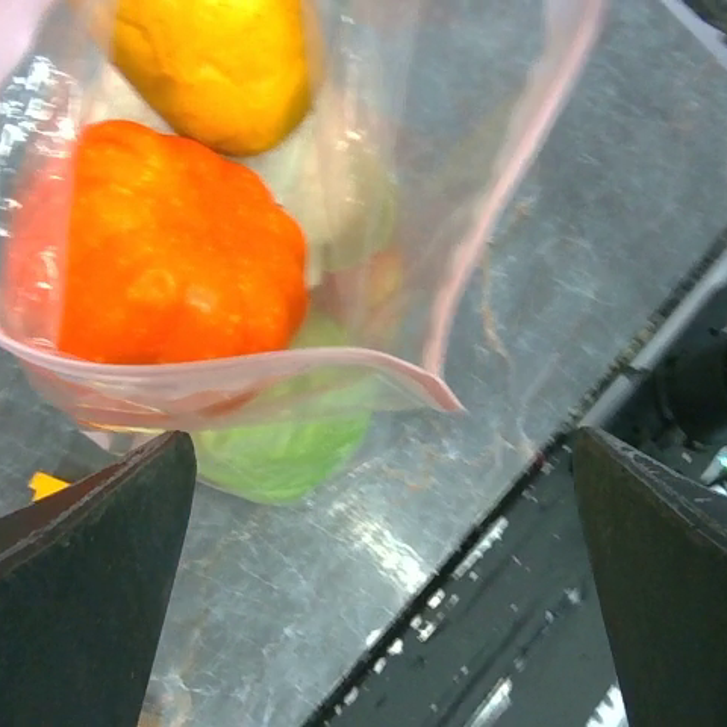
Query: aligned with the zipper at (240, 371) within 0.016 m? Reply YES or NO.
Result: NO
Query: How far in front of the tool tip does the zipper at (240, 371) sit along the tool axis, ignoring sideways offset?
Result: 0.007 m
